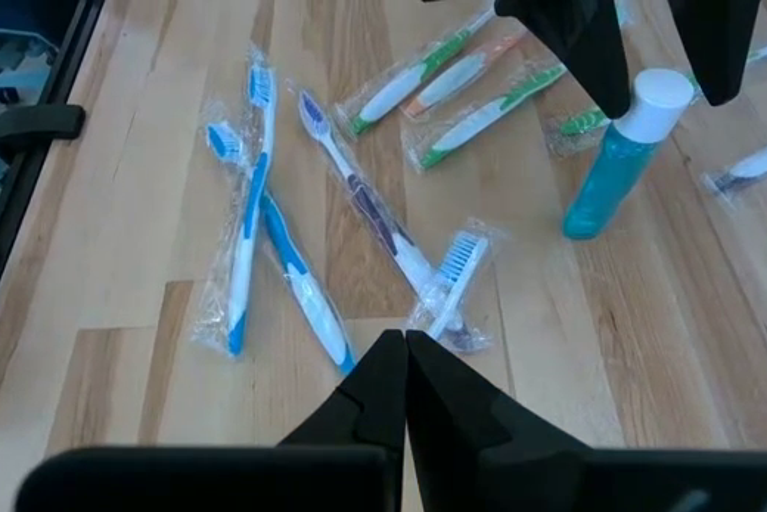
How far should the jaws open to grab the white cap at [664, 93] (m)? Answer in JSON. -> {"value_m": 0.019}
